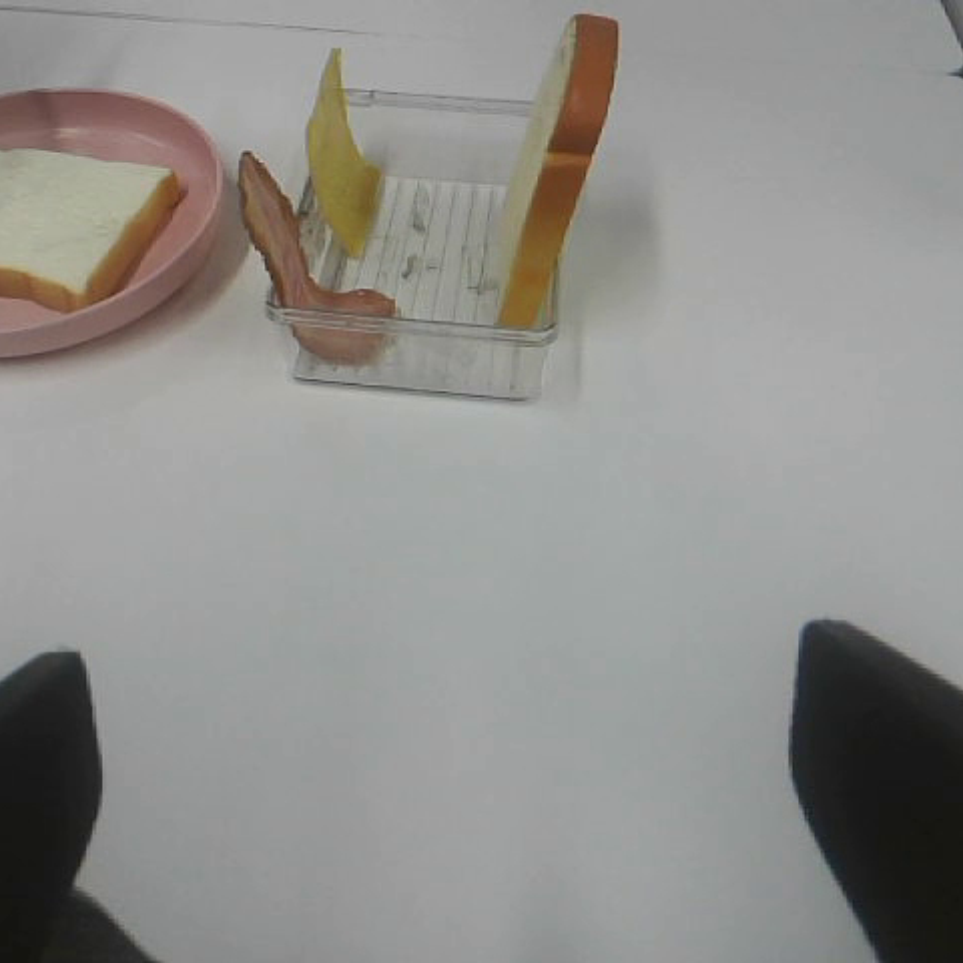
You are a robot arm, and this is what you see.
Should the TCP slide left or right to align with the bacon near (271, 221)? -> left
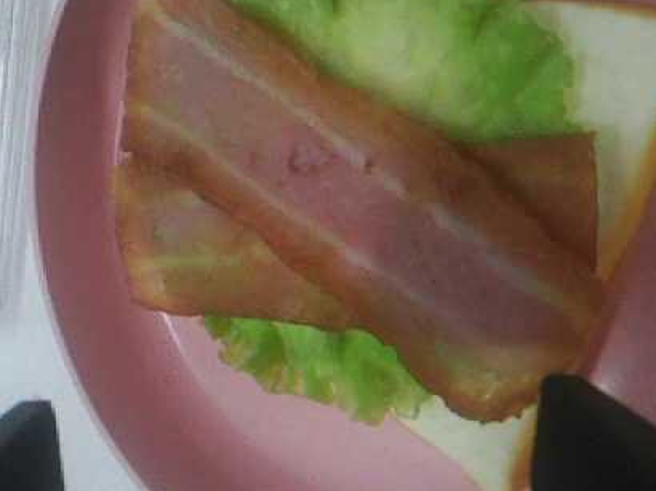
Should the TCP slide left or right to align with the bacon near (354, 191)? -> right
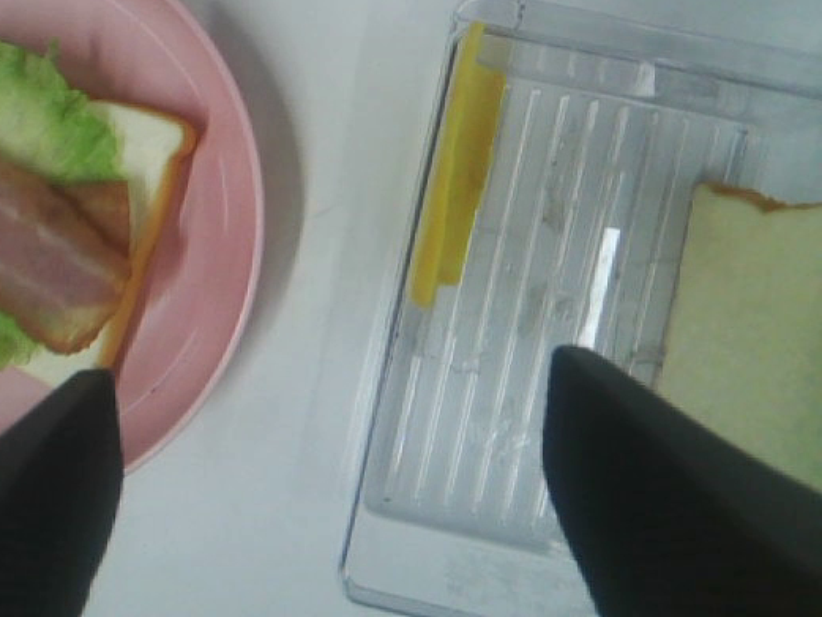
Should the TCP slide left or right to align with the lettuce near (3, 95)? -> left
